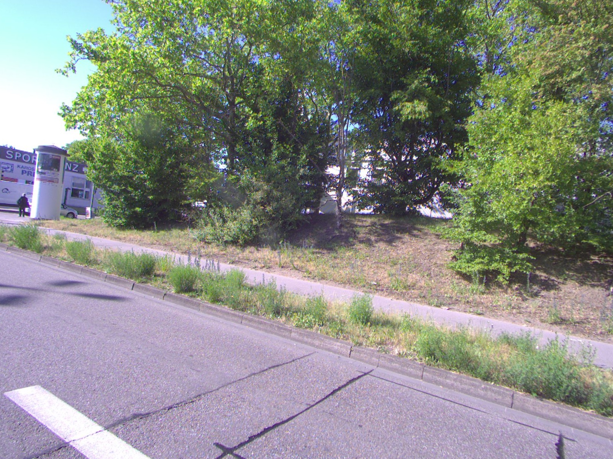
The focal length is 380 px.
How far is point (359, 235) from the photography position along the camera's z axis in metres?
13.7

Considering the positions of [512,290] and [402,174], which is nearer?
[512,290]

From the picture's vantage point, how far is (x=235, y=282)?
7.78m

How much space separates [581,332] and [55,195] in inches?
960

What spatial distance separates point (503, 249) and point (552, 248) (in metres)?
2.27

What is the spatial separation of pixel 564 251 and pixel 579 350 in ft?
15.1

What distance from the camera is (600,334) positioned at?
7161 mm

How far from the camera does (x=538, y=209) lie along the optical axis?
9.13 m

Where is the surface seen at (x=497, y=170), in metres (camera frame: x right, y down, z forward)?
(4.69, -1.40, 9.23)

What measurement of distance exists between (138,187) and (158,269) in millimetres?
8635

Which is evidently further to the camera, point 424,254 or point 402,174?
point 402,174

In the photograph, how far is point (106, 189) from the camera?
1728 cm

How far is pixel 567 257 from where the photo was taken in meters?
10.4

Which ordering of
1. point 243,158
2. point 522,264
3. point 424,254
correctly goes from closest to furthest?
point 522,264 → point 424,254 → point 243,158

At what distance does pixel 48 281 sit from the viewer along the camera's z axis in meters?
7.70

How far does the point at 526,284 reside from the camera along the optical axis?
947cm

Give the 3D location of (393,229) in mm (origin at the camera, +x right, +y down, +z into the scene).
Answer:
(3197, 2, 13777)

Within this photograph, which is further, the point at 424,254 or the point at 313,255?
the point at 313,255

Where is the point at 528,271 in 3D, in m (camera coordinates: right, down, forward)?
(5.87, 1.07, 9.87)

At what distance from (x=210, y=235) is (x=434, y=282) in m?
8.26

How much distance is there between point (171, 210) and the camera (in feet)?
57.8

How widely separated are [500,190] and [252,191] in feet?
28.6

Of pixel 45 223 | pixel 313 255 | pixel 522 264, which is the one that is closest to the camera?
pixel 522 264
